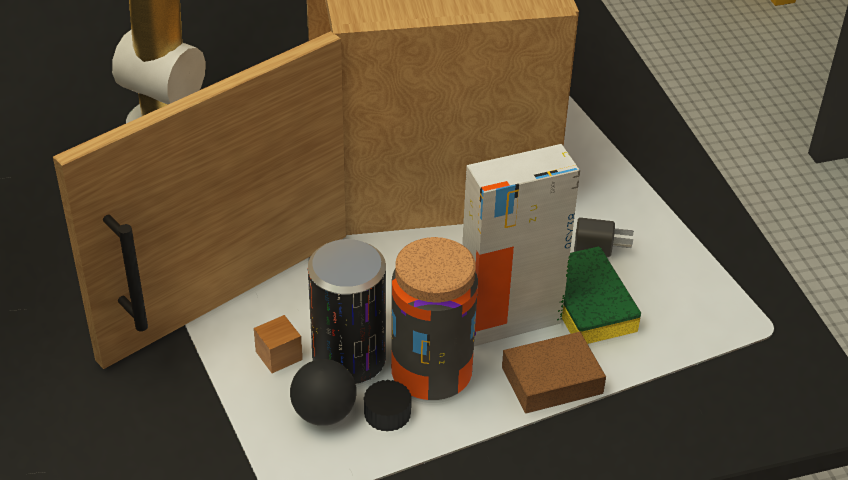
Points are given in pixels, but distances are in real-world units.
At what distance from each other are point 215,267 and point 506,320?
0.27 m

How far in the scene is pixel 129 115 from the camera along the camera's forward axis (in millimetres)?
1456

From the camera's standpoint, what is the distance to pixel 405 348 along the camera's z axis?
3.867 feet

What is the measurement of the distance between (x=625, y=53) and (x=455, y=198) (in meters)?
0.37

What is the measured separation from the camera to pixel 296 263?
52.63 inches

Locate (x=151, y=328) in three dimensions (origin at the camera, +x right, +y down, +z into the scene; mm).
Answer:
(-245, 79, 1247)

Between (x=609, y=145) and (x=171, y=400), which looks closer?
(x=171, y=400)

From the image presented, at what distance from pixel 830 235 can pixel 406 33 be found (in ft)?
5.58

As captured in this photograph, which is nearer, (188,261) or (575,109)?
(188,261)

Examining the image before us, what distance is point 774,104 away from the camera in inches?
118.77

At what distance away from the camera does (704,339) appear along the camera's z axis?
50.35 inches

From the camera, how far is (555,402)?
3.976 ft

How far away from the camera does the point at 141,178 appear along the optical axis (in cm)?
113.8

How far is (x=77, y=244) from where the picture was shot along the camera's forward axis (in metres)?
1.13

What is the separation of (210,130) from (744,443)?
1.730 ft

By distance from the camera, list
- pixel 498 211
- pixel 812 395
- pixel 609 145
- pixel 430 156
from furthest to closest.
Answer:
pixel 609 145 > pixel 430 156 > pixel 812 395 > pixel 498 211

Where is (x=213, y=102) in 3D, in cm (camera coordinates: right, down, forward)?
(-17.4, -11.3, 114.6)
